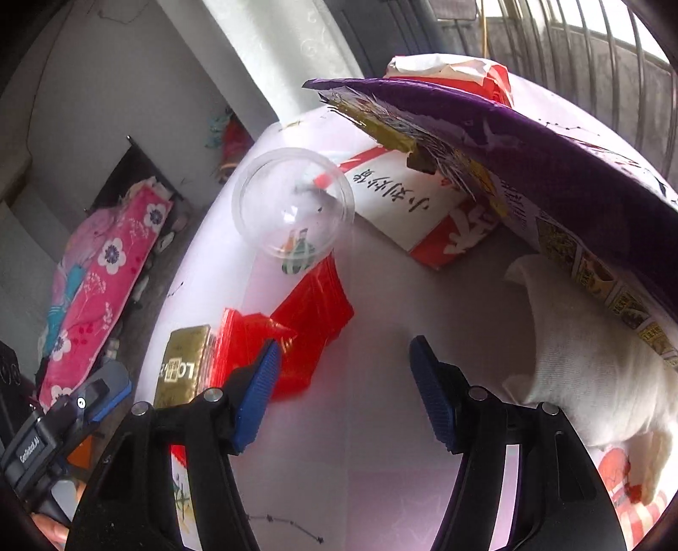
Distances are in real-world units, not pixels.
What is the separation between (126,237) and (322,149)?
6.220 feet

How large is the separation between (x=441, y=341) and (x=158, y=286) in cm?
196.7

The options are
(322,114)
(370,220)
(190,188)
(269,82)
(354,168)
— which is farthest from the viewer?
(190,188)

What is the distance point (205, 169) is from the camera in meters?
1.700

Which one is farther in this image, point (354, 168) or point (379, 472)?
point (354, 168)

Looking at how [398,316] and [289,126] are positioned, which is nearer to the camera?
[398,316]

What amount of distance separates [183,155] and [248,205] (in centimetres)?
201.1

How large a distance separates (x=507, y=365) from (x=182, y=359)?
19.1 centimetres

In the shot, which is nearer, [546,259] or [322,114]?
[546,259]

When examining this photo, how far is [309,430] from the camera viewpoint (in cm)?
11.7

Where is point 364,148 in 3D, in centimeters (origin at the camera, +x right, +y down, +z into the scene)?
(2.8, -14.5, 27.2)

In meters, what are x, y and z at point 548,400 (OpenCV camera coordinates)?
(0.089, 0.053, 0.074)

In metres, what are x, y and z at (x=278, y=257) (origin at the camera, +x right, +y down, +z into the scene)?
(-0.050, -0.015, 0.211)

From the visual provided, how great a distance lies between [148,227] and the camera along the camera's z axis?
1.620 m

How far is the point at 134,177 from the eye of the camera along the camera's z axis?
1.668 m

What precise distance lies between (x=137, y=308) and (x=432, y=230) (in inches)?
83.54

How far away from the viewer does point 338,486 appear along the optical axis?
9.4cm

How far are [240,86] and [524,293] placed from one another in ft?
3.054

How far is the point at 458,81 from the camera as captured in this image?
0.119 metres

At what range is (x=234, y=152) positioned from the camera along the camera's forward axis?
1104 mm

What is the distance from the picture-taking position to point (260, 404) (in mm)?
83

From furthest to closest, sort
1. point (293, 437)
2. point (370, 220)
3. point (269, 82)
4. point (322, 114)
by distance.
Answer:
point (269, 82) → point (322, 114) → point (370, 220) → point (293, 437)

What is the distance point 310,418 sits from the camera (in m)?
0.121
